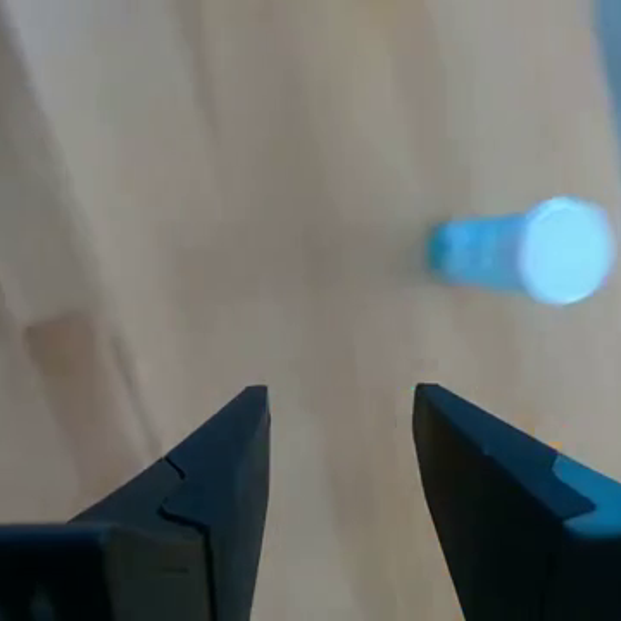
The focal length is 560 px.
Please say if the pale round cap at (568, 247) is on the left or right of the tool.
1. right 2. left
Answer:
1
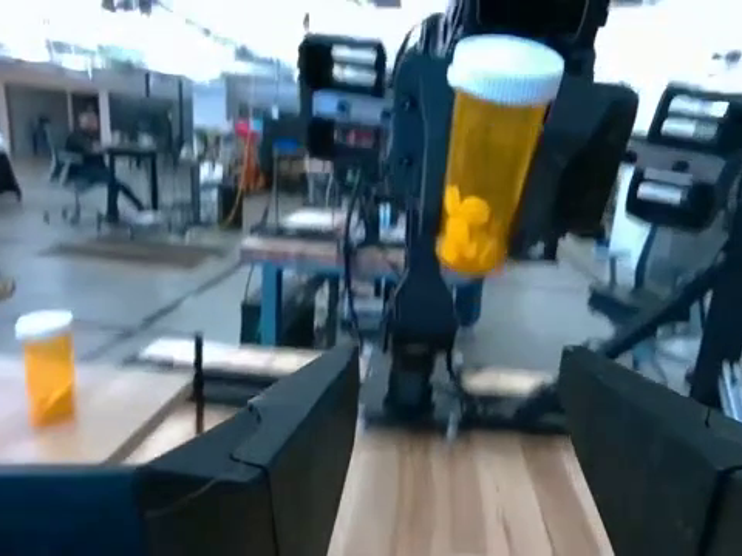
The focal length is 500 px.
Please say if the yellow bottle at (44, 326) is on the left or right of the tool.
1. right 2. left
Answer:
2
